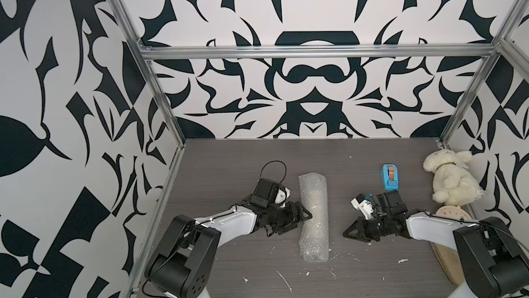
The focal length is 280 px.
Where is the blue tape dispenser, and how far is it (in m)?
(391, 180), 1.058 m
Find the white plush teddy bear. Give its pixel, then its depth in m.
(454, 183), 0.956 m
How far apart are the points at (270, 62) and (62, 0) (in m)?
0.568
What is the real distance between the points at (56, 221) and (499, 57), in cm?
138.1
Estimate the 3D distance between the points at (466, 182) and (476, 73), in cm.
40.6
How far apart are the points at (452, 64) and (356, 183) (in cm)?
55.3
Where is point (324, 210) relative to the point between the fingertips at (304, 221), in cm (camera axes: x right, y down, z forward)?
6.7, -3.3, 2.4
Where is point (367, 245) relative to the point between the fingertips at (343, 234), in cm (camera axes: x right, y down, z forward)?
8.3, 4.2, 2.1
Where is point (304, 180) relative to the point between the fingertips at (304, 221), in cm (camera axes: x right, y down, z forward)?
0.0, -13.0, 9.2
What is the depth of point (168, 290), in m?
0.467
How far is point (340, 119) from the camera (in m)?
1.198
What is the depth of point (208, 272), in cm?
50.1
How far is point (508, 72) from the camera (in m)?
0.882
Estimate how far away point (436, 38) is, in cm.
93.8
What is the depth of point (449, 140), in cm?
124.9
